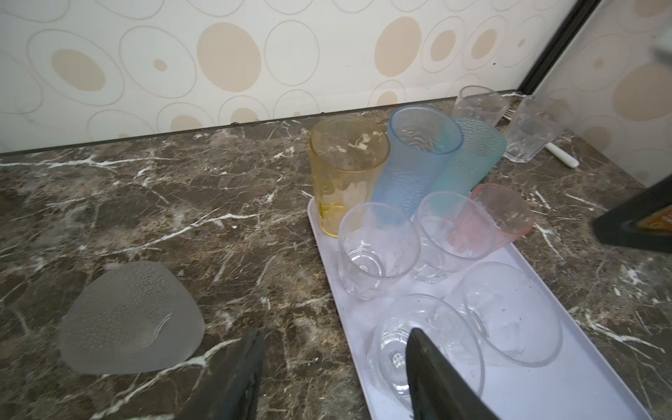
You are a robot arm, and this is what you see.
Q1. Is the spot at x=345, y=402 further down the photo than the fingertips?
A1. Yep.

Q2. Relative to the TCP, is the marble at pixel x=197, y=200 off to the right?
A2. Nope

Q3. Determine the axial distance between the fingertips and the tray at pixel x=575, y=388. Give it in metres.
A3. I'd say 0.082 metres.

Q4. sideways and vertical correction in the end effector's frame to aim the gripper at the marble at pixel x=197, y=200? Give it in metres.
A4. Move 0.205 metres to the left and 0.062 metres down.

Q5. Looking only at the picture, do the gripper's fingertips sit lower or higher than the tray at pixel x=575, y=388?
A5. The gripper's fingertips are higher in the picture.

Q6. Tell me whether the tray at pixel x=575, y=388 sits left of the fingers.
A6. Nope

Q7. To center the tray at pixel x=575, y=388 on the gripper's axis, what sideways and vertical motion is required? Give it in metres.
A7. The alignment correction needed for the tray at pixel x=575, y=388 in gripper coordinates is 0.264 metres to the right and 0.188 metres down.

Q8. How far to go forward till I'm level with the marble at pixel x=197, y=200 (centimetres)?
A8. 27.1 centimetres along the approach axis.

